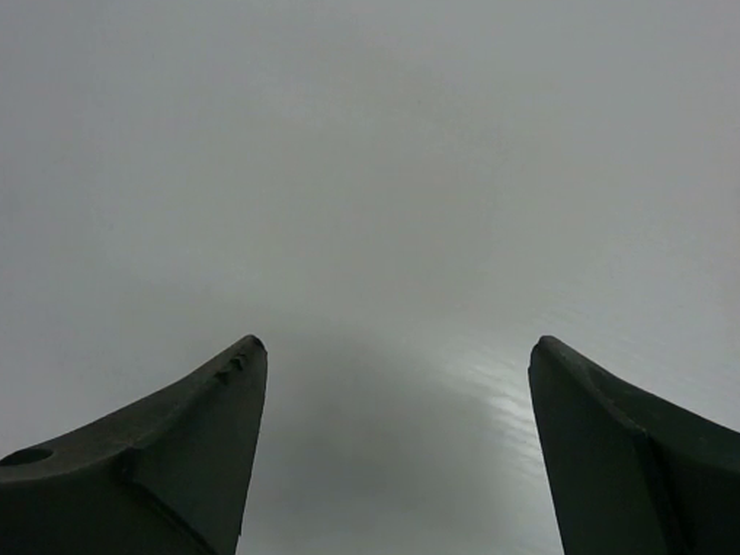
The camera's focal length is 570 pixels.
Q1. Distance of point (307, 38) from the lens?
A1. 34.0 centimetres.

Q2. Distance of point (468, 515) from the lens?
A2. 26.6 centimetres.

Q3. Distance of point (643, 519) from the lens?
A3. 7.8 centimetres.

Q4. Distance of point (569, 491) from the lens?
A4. 11.5 centimetres.

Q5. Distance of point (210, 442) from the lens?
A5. 10.7 centimetres.

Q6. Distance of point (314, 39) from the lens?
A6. 33.9 centimetres.

